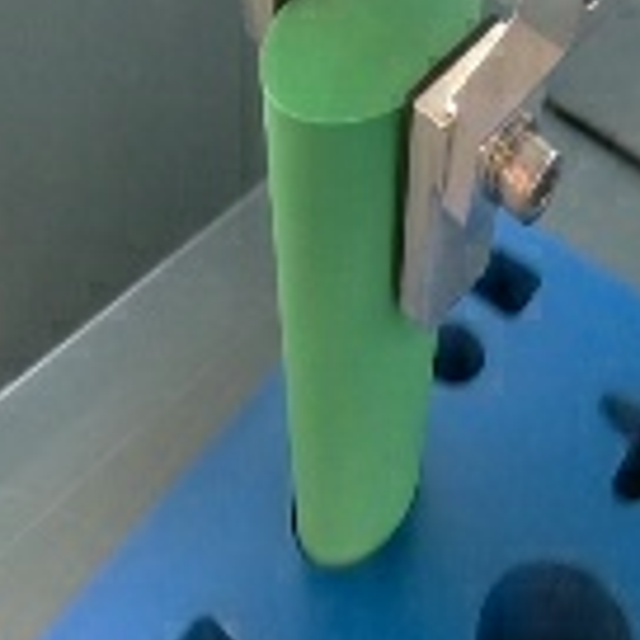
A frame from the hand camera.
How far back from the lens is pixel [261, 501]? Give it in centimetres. Roughly 21.9 cm.
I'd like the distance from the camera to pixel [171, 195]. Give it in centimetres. Roughly 34.0 cm.
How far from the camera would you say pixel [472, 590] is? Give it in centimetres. 20.0 cm, roughly.
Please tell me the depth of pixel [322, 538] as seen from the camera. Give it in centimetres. Looks like 19.9 cm.
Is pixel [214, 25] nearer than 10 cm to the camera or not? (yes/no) No
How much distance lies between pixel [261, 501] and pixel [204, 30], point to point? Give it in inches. Around 7.0 in, point to point.
